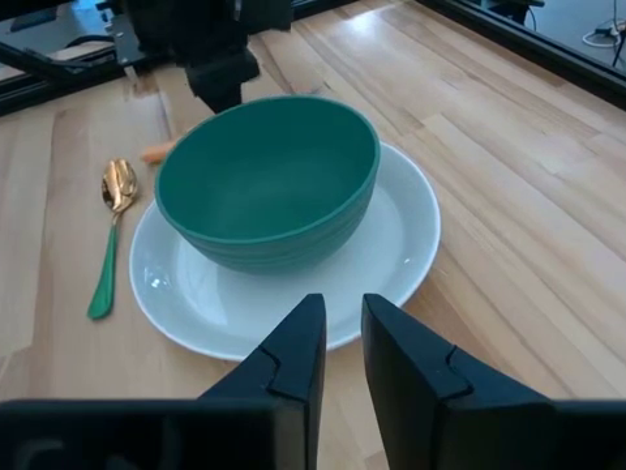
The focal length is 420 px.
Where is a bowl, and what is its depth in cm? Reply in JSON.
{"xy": [266, 180], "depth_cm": 34.8}
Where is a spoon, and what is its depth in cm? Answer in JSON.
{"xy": [119, 175], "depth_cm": 39.9}
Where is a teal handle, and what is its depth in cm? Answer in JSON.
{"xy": [104, 293], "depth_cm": 32.4}
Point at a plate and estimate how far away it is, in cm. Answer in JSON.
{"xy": [217, 307], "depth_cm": 29.4}
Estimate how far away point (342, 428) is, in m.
0.233
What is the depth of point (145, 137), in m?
0.474
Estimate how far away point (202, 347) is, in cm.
25.2
